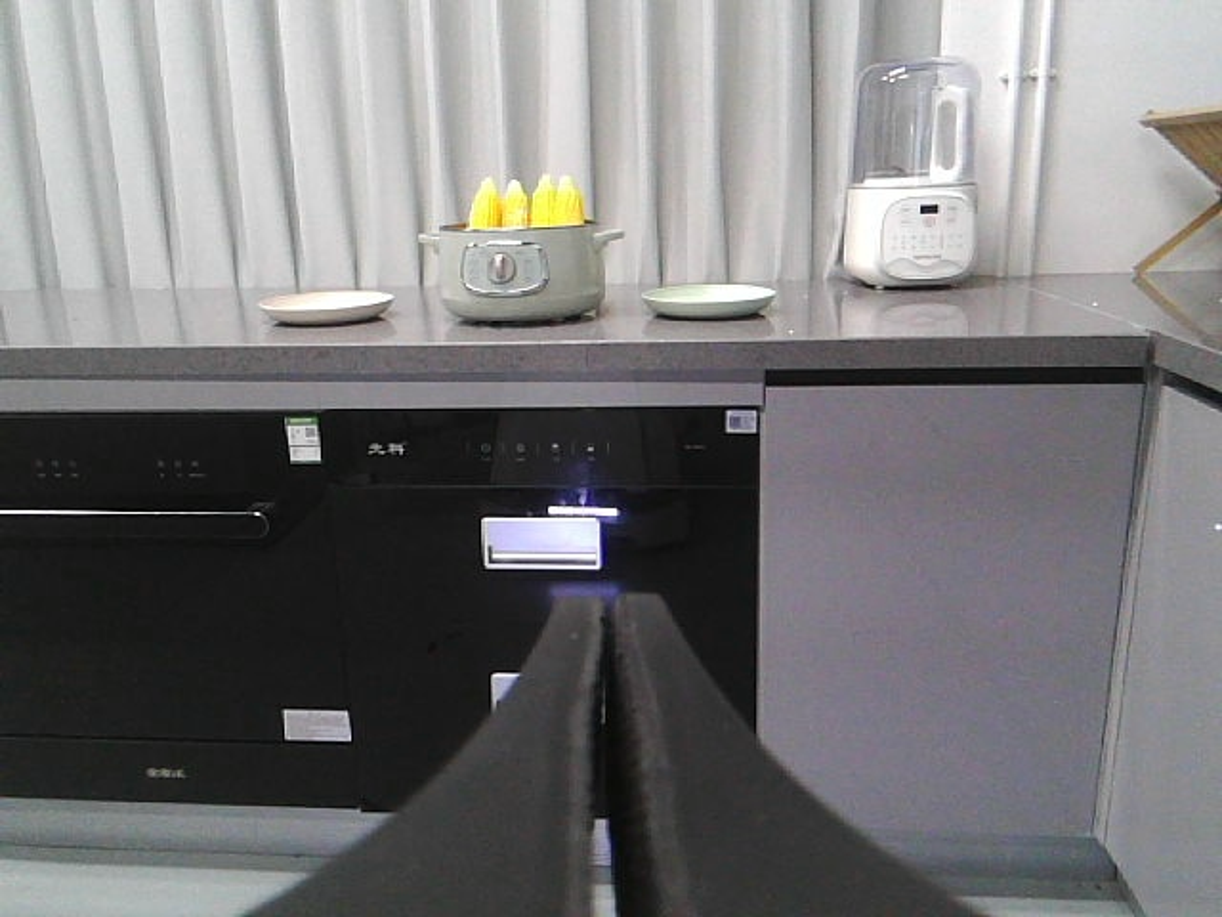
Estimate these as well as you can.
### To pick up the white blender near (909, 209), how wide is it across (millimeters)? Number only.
218

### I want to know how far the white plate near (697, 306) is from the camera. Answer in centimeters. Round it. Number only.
131

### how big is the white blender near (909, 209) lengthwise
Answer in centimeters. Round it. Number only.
36

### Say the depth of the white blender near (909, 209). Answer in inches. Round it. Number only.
60

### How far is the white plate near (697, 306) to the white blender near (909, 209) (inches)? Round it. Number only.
18

